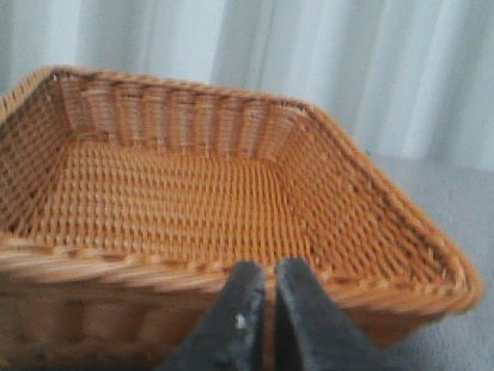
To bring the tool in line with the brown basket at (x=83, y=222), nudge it left.
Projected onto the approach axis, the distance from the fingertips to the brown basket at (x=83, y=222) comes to 22 centimetres.
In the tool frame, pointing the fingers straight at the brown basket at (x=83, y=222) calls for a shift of 11 centimetres left and 8 centimetres down.
